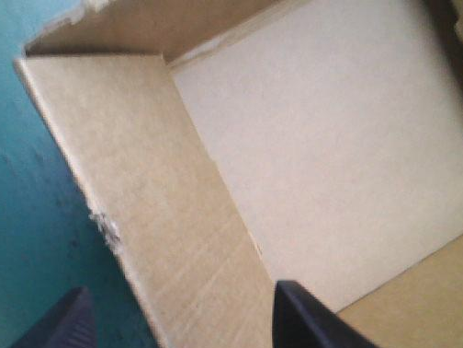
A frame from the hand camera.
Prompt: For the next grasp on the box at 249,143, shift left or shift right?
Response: Right.

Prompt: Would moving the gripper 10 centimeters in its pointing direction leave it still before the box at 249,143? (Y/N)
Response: Y.

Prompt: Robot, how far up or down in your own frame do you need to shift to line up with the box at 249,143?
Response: Up: 0.6 centimeters.

